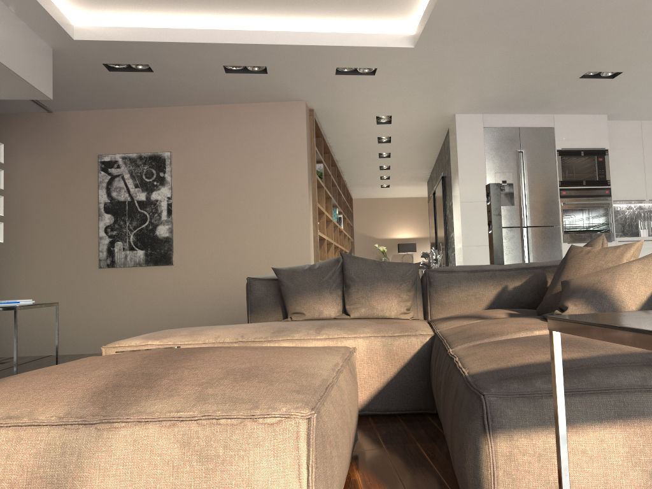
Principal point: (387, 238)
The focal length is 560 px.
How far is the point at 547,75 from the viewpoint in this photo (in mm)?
5349

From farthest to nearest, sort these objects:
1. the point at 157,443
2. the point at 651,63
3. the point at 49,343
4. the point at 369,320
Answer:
1. the point at 49,343
2. the point at 651,63
3. the point at 369,320
4. the point at 157,443

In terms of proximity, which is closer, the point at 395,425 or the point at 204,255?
the point at 395,425

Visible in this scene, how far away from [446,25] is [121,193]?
12.1ft

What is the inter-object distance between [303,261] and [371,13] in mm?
2505

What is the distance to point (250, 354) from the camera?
5.40 ft

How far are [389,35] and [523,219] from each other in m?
2.95

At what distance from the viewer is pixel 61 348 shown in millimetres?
5655

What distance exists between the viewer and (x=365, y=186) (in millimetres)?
11339

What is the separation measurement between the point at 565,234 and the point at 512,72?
225 cm

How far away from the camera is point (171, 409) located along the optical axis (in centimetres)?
116

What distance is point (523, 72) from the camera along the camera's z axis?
524 centimetres

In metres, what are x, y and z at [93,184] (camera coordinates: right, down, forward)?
(-3.02, -0.56, 5.76)

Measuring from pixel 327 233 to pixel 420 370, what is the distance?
5.45 m

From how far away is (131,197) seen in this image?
5.72m

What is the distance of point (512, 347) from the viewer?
1616mm

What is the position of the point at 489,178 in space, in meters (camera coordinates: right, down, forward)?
(1.19, -0.70, 6.52)

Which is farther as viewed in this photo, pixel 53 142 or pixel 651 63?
pixel 53 142

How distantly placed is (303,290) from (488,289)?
1.06 m

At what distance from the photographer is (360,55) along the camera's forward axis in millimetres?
4688

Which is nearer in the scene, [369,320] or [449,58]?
[369,320]

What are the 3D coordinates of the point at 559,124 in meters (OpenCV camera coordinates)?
(2.05, -1.37, 6.69)

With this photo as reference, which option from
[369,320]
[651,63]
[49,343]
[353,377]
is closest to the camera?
[353,377]
